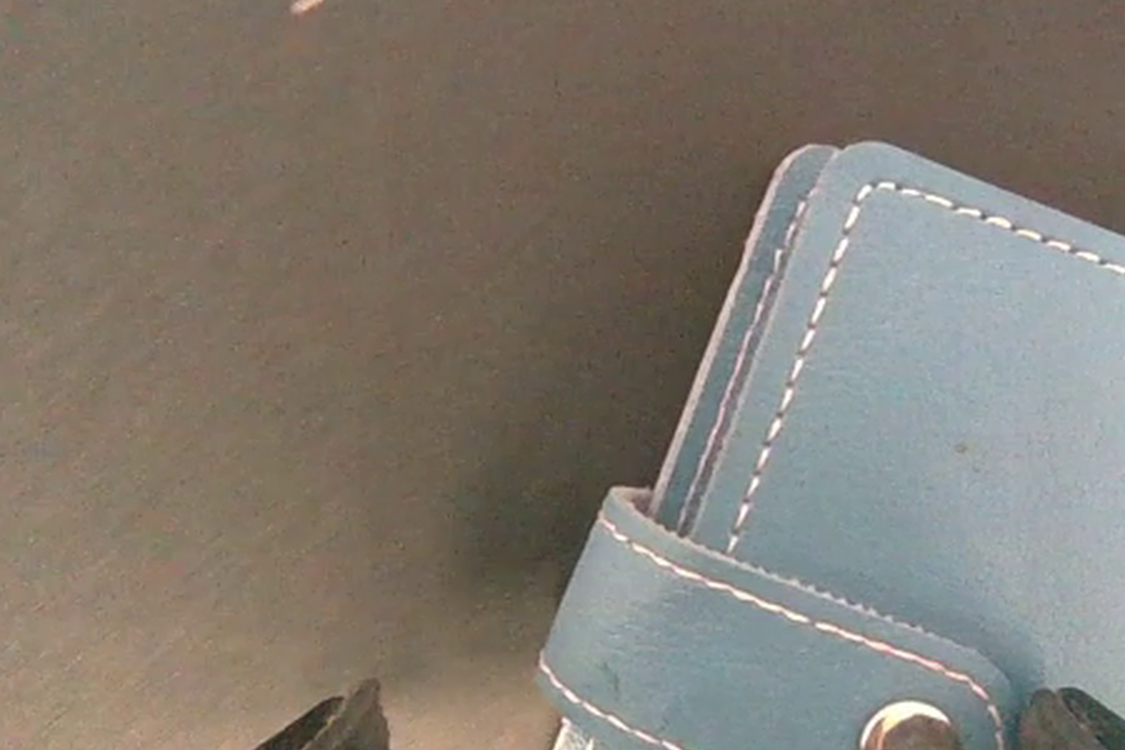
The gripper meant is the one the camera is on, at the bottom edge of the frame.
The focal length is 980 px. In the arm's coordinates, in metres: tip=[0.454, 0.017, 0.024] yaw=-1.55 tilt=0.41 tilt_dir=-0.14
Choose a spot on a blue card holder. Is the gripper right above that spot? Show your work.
Blue card holder: pixel (998, 451)
Spot straight below the gripper: (703, 743)
Error right in the image ≈ 0.029 m
Error up in the image ≈ 0.029 m
Image right, in the arm's axes = (cos(yaw), sin(yaw)) = (cos(-1.55), sin(-1.55)) = (0.021, -1.000)
Image up, in the arm's axes = (-sin(yaw), cos(yaw)) = (1.000, 0.021)
Move = error right × image right + error up × image up = 0.029 × (0.021, -1.000) + 0.029 × (1.000, 0.021) = (0.030, -0.028) m
New position = tip + move = (0.454, 0.017) + (0.030, -0.028) = (0.484, -0.011) m
Distance to move = √(0.030² + (-0.028)²) = 0.041 m
Lined up (within 0.02 m)? 0.041 ≥ 0.02, so no
